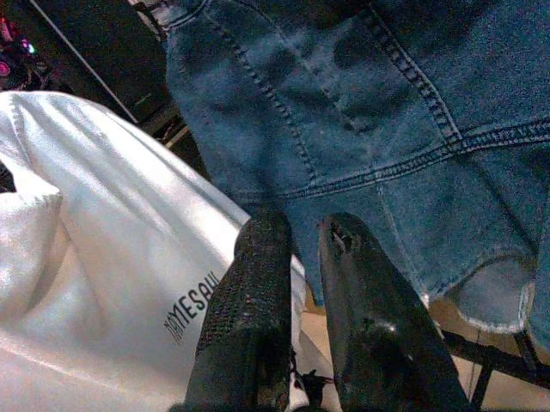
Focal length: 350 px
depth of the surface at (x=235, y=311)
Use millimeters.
Approximately 62 millimeters
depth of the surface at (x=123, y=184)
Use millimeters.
Approximately 281 millimeters
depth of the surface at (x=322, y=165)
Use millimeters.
Approximately 308 millimeters
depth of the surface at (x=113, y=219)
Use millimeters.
Approximately 248 millimeters
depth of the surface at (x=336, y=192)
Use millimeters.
Approximately 315 millimeters
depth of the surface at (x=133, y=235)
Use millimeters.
Approximately 257 millimeters
